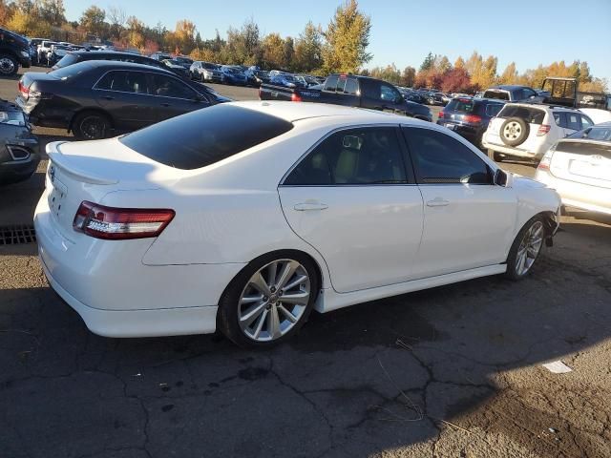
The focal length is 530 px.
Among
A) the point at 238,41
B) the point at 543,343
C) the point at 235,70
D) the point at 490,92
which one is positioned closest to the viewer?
the point at 543,343

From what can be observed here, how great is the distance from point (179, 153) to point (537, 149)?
431 inches

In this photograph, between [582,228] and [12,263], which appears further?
[582,228]

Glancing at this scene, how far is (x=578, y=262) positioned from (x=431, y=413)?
389 centimetres

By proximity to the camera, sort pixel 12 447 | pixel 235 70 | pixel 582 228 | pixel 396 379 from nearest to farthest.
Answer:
1. pixel 12 447
2. pixel 396 379
3. pixel 582 228
4. pixel 235 70

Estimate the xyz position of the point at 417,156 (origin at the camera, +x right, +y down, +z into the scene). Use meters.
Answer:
(0.86, -0.56, 4.04)

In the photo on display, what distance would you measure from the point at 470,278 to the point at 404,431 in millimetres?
2044

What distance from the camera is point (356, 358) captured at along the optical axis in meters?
3.48

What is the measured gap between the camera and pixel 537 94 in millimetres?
23750

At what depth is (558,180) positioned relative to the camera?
24.3 feet

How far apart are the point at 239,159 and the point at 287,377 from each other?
135 centimetres

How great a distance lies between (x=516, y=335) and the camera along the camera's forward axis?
13.3 ft

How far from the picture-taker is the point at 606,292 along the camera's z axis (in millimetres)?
5180

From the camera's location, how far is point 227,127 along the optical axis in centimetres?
367

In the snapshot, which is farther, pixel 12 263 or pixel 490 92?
pixel 490 92

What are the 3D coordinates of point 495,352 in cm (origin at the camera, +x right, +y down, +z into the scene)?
(135, 88, 376)

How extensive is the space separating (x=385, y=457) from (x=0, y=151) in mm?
4826

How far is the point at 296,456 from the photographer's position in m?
2.54

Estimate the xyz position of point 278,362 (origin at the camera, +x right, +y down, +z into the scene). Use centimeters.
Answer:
(-17, 84, 334)

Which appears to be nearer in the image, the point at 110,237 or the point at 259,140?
the point at 110,237

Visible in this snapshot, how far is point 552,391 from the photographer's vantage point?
11.0 feet

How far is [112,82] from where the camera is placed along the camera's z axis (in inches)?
374

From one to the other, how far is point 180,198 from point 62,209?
2.61ft
